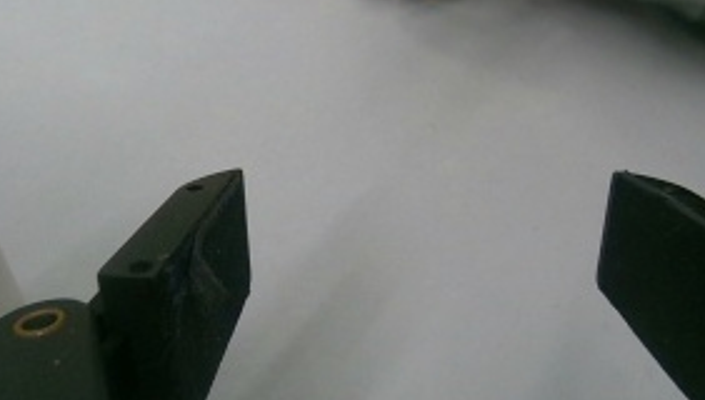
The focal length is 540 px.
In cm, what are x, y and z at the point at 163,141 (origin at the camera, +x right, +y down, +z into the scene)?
(-6.3, -2.0, 18.2)

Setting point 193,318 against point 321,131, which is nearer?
point 193,318

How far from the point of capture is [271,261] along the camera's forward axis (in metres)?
0.166

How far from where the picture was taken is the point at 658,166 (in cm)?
22.9

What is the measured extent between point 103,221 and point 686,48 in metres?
0.297

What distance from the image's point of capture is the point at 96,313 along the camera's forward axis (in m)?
0.071

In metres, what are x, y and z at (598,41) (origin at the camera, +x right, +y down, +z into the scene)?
(0.126, -0.081, 0.273)

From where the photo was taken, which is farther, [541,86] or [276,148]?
[541,86]

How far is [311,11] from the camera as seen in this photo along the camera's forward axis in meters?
0.237

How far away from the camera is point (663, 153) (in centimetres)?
23.5

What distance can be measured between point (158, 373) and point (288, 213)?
0.107m

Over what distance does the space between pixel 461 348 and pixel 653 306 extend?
81 millimetres

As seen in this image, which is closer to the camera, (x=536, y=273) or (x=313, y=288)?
(x=313, y=288)

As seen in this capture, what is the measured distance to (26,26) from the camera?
19.7 cm

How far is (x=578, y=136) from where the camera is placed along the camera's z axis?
0.749ft

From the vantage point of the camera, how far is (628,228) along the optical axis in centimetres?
9.5

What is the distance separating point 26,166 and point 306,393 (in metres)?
0.108

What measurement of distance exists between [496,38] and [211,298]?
21.5 cm

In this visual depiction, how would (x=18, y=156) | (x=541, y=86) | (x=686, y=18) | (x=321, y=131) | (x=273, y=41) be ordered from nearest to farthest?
(x=18, y=156) < (x=321, y=131) < (x=273, y=41) < (x=541, y=86) < (x=686, y=18)

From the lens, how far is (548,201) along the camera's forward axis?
204mm

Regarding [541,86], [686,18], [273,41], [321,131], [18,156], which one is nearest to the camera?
[18,156]

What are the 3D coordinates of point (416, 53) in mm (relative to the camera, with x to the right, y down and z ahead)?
(28, -64, 236)

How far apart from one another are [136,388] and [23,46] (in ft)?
0.548
